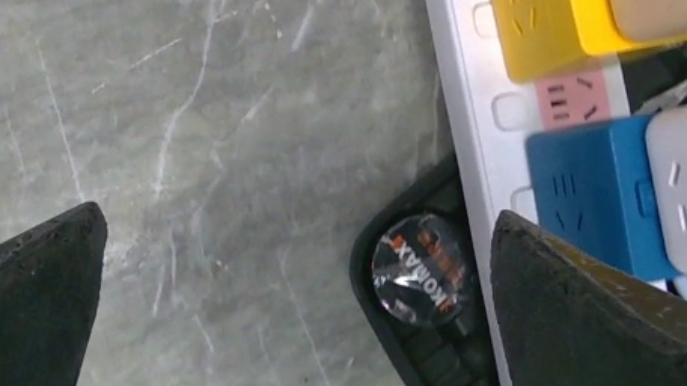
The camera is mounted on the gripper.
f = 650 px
When adding a border on one side to centre the blue cube at (589,160), which side is left without a border, left or right?
left

If this photo were printed as a transparency, would the blue cube at (589,160) appear on the left or right when viewed face-down?
left

